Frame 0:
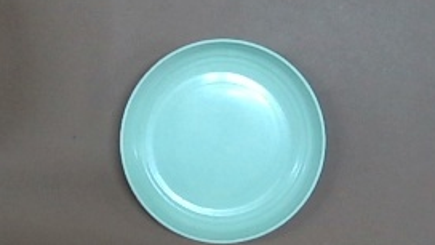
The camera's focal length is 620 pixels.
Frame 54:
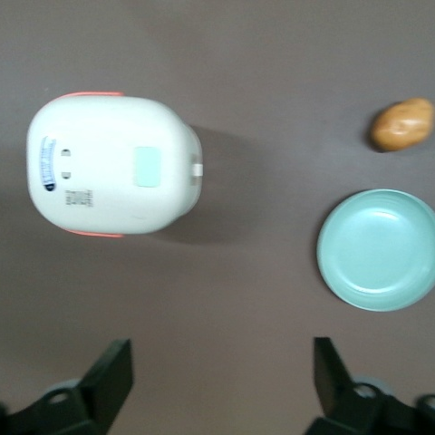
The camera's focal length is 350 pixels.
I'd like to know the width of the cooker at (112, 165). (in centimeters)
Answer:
21.7 cm
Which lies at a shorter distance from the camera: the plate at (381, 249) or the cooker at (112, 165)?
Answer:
The cooker
